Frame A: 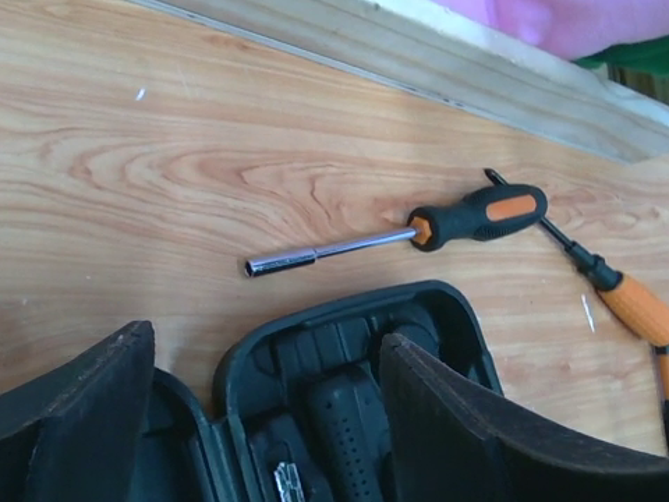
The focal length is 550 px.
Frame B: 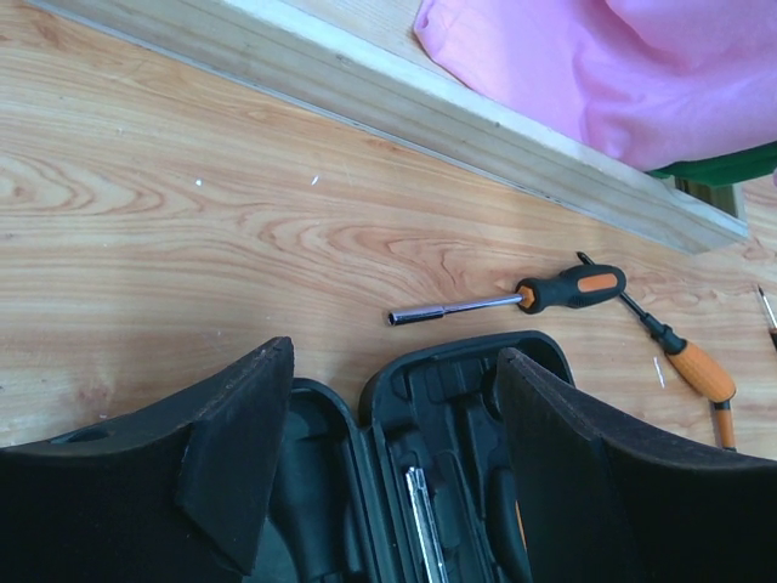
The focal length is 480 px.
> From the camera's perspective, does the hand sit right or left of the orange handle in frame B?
left
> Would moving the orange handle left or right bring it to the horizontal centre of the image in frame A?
left
